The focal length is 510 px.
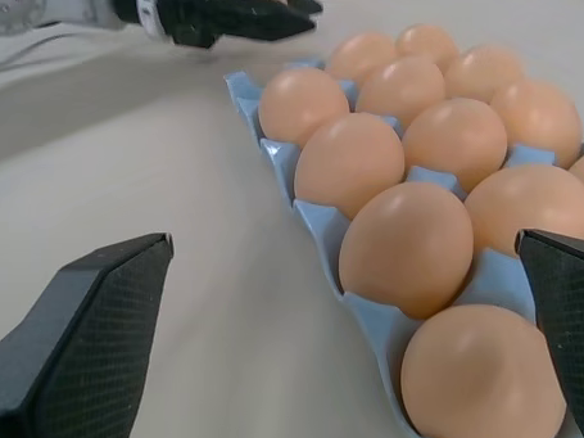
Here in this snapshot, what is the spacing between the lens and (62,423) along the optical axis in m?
0.062

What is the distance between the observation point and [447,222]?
0.516 ft

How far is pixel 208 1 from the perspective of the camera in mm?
324

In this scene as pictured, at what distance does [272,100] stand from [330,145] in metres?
0.048

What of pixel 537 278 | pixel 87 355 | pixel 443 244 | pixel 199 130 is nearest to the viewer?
pixel 87 355

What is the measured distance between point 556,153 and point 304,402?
0.482ft

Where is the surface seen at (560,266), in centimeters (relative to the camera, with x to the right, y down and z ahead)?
(4.7, 0.8, 8.5)

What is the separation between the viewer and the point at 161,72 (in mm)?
368

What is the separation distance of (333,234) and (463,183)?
0.195 ft

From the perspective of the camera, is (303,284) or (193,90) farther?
(193,90)

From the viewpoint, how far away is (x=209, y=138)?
0.292m

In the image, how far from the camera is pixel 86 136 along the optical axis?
305 mm

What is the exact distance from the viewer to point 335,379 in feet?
0.553

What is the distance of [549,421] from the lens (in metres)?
0.120

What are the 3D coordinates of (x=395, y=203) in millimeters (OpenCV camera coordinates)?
(34, -5, 164)

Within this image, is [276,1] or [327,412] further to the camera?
[276,1]

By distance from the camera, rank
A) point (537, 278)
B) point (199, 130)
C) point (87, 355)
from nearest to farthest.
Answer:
point (87, 355)
point (537, 278)
point (199, 130)

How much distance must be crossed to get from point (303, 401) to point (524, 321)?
73mm

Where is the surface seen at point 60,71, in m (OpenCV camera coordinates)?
(-0.171, -0.110, 0.382)

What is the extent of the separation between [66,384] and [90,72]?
0.359m

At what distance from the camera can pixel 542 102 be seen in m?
0.212

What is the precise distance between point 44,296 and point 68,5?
13.15 inches
